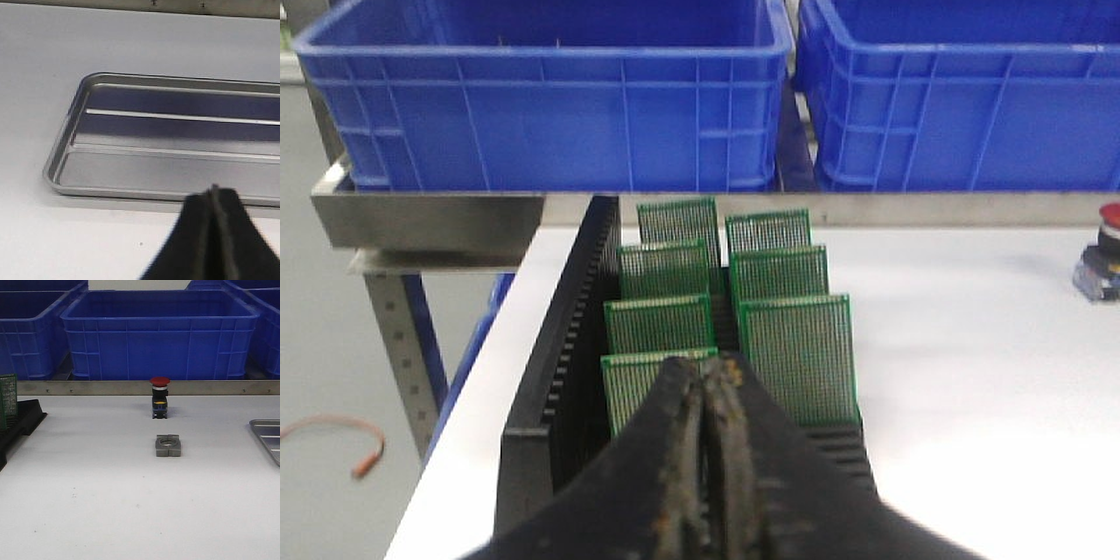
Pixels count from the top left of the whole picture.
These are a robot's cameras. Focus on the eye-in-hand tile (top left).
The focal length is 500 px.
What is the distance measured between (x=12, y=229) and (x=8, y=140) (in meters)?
0.090

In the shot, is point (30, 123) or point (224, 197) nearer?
point (224, 197)

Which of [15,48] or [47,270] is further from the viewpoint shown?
[15,48]

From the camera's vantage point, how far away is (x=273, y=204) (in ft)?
1.097

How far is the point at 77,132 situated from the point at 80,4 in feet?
0.787

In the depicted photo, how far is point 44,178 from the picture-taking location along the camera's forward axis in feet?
1.156

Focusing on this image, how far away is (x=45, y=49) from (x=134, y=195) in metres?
0.224

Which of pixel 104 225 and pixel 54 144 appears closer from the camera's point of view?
pixel 104 225

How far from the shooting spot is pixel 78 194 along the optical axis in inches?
13.67

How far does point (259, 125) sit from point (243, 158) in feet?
0.148

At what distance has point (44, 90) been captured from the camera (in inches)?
17.61

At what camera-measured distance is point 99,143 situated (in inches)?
15.21

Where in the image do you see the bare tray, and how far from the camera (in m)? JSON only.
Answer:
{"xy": [63, 154], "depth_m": 0.376}

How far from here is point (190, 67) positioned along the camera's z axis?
479mm

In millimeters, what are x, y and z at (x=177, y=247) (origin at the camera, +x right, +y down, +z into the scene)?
(7, 19, 90)

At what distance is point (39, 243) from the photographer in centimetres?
31.9

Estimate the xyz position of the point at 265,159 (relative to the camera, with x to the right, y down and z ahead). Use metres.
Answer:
(0.094, 0.015, 0.369)

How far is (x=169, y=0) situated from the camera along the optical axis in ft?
1.860
